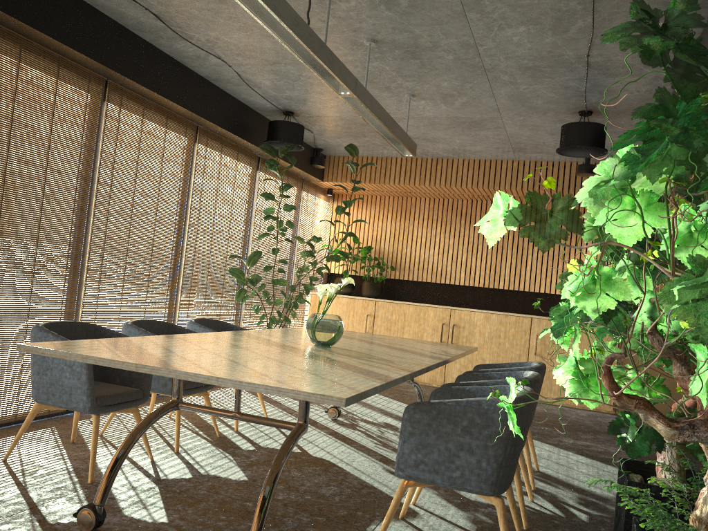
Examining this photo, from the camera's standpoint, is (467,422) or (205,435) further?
(205,435)

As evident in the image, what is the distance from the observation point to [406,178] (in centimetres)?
944

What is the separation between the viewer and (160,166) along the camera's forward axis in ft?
21.1

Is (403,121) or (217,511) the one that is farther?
(403,121)

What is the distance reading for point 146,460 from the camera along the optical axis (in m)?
4.43

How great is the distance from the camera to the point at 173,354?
3356 millimetres

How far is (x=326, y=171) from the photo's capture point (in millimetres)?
9890

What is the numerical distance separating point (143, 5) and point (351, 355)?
3289 mm

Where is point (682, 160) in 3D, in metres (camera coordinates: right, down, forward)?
(0.45, -0.14, 0.84)

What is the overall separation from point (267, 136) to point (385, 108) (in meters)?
1.54

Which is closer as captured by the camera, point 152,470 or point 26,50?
point 152,470

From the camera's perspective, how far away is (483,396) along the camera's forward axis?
3656 millimetres

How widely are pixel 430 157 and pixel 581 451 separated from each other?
487cm

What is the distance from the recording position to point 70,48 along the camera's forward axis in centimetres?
491

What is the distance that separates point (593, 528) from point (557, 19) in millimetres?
3539

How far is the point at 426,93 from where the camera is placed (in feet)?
21.0

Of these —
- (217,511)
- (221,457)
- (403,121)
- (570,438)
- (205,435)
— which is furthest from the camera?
(403,121)

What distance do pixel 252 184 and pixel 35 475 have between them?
503 centimetres

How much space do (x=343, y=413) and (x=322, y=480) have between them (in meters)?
2.43

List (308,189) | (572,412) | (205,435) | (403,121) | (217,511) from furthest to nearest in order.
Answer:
1. (308,189)
2. (572,412)
3. (403,121)
4. (205,435)
5. (217,511)

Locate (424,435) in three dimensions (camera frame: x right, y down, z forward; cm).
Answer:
(36, 88, 317)

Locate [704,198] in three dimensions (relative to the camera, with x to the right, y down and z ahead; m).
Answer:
(0.73, -0.14, 1.28)

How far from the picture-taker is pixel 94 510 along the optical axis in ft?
10.3
